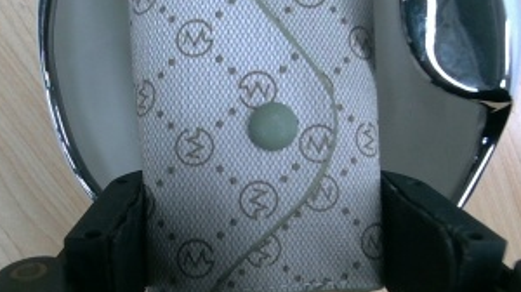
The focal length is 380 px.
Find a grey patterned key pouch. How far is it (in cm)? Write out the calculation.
Position in the image: (252, 46)
Edges: (141, 147), (377, 135)
Apparent span = √((377 − 141)² + (147 − 135)²) = 236 px
Real span ≈ 5.4 cm
Distance = focal length × real span / apparent span = 380 × 5.4 / 236 = 8.7 cm
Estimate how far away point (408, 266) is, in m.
0.08
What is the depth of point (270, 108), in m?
0.08
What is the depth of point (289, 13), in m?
0.08
